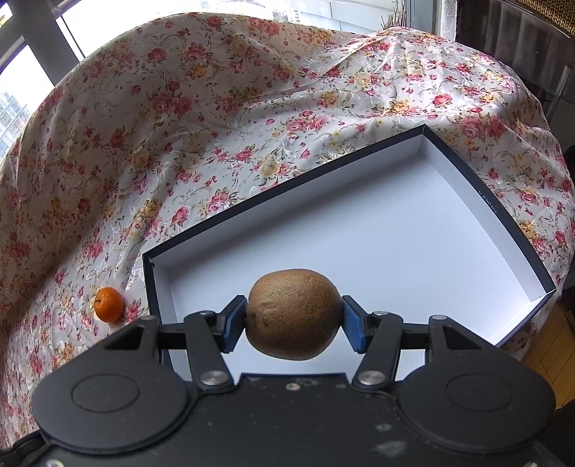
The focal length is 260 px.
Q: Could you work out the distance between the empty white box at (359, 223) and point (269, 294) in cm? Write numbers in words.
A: sixteen centimetres
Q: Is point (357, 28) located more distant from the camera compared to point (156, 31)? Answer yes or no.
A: yes
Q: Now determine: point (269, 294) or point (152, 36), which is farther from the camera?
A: point (152, 36)
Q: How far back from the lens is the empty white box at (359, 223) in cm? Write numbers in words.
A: twenty-five centimetres
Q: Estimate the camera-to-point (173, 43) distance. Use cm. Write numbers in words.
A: twenty-eight centimetres
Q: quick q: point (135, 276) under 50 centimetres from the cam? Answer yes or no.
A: yes
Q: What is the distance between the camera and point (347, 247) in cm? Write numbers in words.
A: twenty-four centimetres
